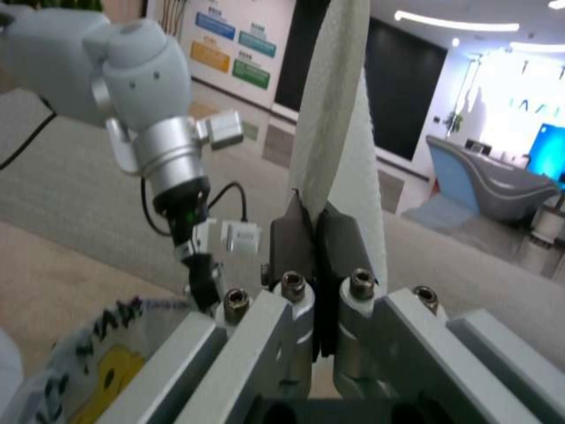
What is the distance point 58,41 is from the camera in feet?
0.932

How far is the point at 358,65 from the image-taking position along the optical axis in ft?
0.358

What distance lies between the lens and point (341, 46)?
4.50 inches

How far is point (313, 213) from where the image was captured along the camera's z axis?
0.407ft

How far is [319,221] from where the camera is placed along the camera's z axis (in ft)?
0.394

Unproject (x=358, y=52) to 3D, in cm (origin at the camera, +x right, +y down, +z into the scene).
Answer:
(2.9, -4.6, 10.8)

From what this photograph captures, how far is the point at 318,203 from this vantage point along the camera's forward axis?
0.123 meters

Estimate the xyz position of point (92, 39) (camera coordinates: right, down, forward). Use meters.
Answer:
(-0.191, -0.130, 0.283)

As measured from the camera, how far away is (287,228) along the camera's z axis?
11.9 centimetres

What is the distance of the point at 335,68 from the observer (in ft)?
0.384

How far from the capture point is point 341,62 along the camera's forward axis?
0.113 meters
